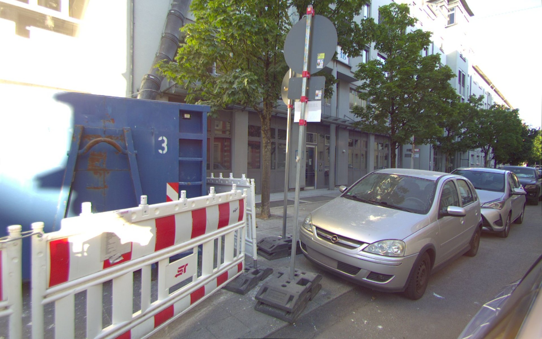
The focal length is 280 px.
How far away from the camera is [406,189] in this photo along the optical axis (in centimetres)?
410

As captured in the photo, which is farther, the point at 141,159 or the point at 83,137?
the point at 141,159

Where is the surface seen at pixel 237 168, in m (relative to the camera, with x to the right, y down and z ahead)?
(-1.21, 0.08, 11.41)

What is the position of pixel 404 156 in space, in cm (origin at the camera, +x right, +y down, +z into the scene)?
(1255, -89, 2561)

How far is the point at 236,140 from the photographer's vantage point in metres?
11.3

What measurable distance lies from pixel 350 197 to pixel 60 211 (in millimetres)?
3645

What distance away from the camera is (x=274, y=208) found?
8261 millimetres

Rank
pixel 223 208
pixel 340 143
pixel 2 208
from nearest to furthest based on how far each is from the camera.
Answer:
pixel 2 208, pixel 223 208, pixel 340 143

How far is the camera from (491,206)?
621 centimetres

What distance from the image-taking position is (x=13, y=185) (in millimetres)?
2761

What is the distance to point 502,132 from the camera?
26.5 meters

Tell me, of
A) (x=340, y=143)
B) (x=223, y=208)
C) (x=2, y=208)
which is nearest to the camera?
(x=2, y=208)

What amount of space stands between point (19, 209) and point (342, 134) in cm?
1552

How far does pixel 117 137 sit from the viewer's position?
3189 millimetres

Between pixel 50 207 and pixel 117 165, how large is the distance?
75 cm

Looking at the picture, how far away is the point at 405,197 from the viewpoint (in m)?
3.97

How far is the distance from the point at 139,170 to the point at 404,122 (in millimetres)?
11043

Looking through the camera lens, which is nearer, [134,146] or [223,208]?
[134,146]

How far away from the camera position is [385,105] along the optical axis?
1023 centimetres

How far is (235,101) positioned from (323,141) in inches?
403

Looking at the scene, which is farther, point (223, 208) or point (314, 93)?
point (223, 208)

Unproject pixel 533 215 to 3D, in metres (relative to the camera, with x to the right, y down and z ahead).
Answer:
(8.72, 1.54, 9.18)

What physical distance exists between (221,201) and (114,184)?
663 cm
